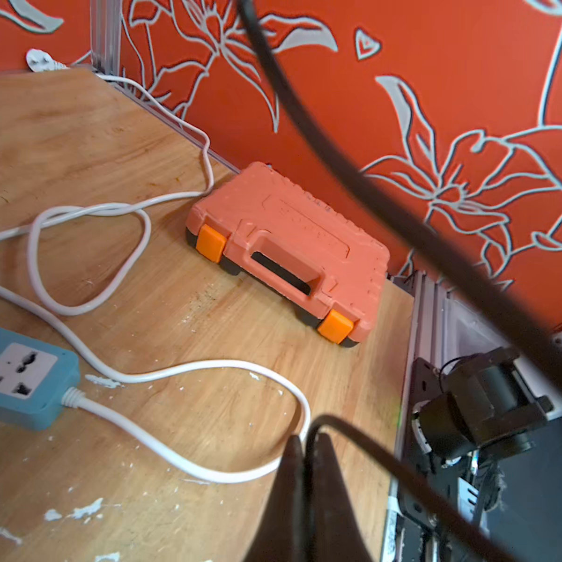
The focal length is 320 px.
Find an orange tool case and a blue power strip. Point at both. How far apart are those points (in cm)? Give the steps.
Orange tool case: at (284, 248), depth ≈ 41.2 cm
Blue power strip: at (13, 379), depth ≈ 22.8 cm
Offset across the image ≈ 20.9 cm
Depth offset = 41.2 - 22.8 = 18.4 cm
Distance = sqrt(offset across the image^2 + depth offset^2) = sqrt(20.9^2 + 18.4^2) = 27.8 cm
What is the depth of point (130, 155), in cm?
47.6
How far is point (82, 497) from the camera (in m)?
0.229
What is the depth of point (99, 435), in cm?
25.5
